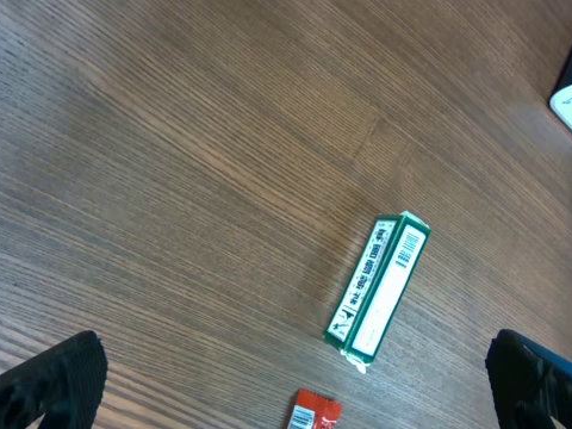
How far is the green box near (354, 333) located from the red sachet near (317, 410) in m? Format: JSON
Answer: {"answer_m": 0.067}
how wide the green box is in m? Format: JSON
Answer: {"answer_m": 0.035}
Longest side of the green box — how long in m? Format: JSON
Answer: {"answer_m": 0.098}
